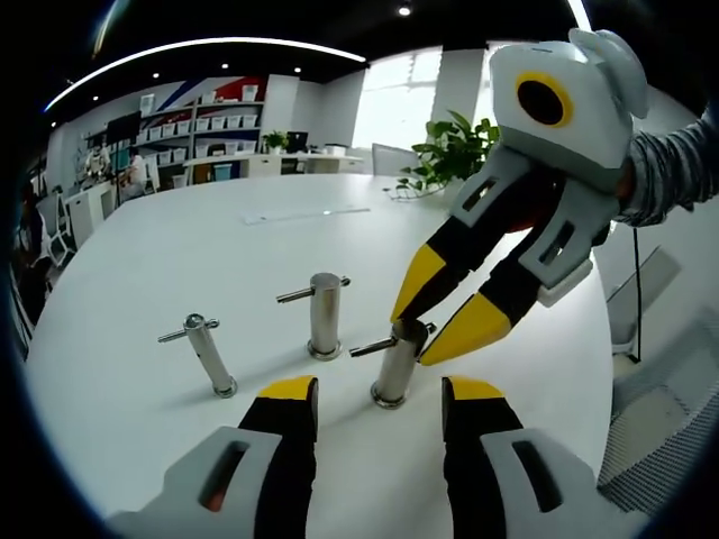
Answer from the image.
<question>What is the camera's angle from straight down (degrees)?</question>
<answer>61°.</answer>
